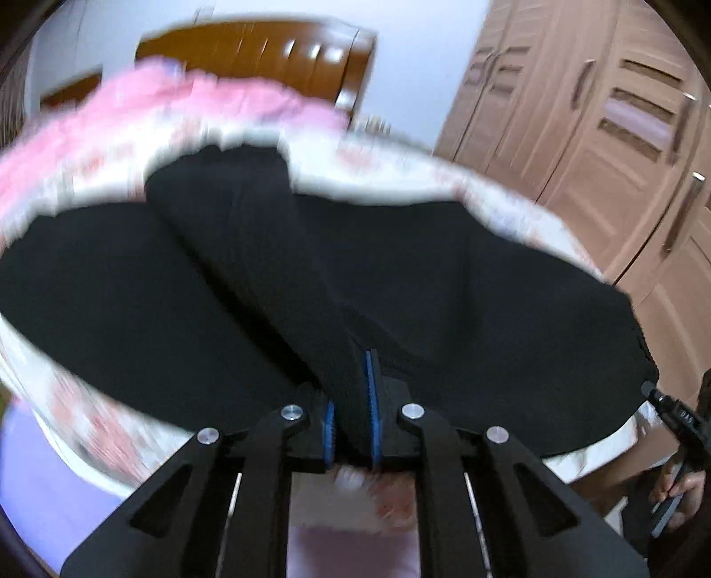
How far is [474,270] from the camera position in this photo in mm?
247

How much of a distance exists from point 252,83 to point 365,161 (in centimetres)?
122.4

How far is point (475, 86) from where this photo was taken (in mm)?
1129

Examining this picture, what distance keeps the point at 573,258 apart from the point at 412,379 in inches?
20.62

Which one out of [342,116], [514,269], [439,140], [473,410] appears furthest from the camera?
[439,140]

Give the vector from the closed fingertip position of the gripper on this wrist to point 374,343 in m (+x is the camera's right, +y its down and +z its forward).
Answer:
(0.013, -0.004, 0.038)

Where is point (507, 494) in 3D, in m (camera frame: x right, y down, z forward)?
(0.036, 0.047, 0.044)

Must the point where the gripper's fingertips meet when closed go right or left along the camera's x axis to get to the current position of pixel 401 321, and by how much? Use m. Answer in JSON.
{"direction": "right", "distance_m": 0.033}

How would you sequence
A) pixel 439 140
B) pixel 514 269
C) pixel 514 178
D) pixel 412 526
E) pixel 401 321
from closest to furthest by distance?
pixel 412 526, pixel 401 321, pixel 514 269, pixel 514 178, pixel 439 140

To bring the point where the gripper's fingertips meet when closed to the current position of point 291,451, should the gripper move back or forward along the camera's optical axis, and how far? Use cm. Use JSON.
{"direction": "back", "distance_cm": 6.6}

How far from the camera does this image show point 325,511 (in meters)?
0.112

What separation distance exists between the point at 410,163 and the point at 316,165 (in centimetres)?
20.1

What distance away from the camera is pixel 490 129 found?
0.992 meters

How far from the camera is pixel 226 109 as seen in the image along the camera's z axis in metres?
0.738

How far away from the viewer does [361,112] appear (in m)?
1.552

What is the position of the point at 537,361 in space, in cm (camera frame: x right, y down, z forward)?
(15.8, 5.8, 19.5)

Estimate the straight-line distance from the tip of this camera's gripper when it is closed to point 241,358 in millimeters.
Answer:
62

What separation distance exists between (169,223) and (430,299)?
223mm

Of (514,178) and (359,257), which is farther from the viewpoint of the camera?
(514,178)

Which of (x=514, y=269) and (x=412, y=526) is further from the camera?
(x=514, y=269)

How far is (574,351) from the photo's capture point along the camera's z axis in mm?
219

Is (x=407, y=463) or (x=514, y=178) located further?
(x=514, y=178)

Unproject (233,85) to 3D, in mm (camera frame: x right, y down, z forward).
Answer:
(-615, -1064, 1004)

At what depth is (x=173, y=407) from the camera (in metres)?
0.113

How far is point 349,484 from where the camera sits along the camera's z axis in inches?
4.89

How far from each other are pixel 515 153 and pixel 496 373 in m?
1.019

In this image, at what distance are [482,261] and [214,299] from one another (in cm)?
24.7
